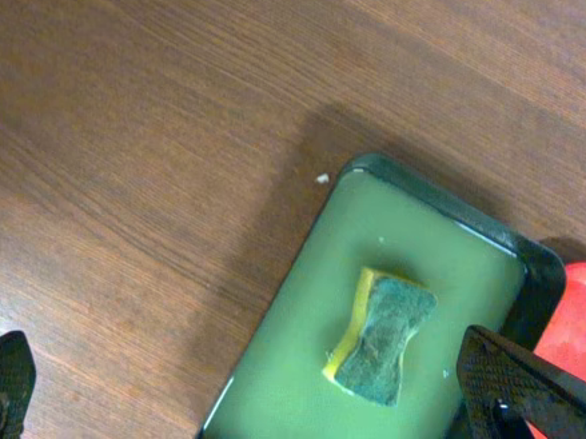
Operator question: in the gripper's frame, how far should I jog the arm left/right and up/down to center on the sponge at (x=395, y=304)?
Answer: 11.1 centimetres to the right / 14.3 centimetres down
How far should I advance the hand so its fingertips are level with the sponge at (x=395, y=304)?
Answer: 18.8 centimetres
